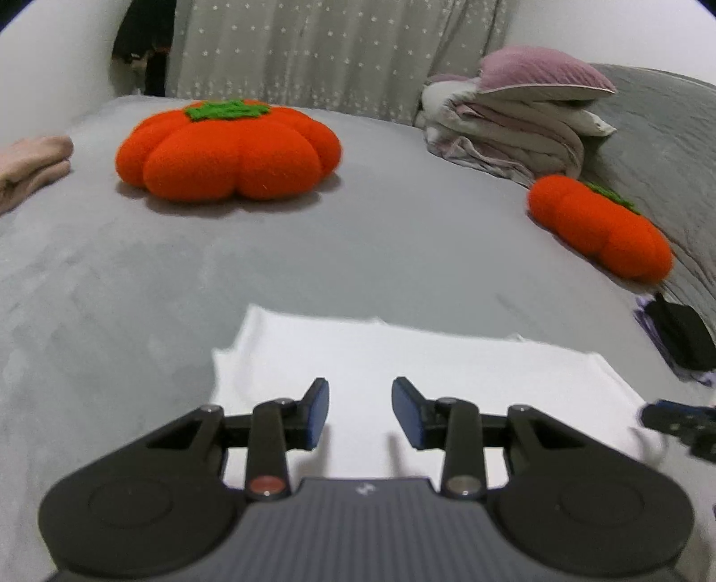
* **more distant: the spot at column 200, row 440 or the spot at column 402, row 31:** the spot at column 402, row 31
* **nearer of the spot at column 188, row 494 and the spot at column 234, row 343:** the spot at column 188, row 494
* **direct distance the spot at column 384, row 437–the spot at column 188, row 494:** 154 mm
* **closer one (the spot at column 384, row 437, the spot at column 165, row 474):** the spot at column 165, row 474
